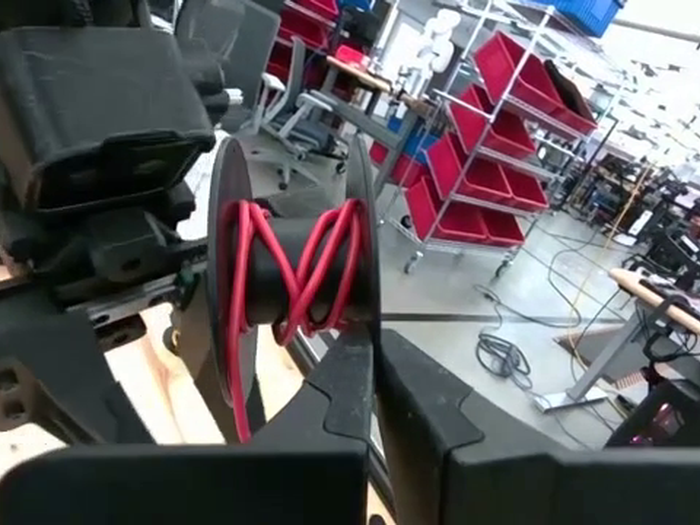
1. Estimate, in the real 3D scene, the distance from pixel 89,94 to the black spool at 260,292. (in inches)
2.6
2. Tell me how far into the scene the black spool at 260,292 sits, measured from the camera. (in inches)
4.6
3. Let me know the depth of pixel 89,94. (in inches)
4.6
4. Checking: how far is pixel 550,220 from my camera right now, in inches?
210.9
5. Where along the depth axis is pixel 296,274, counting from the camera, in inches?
4.6
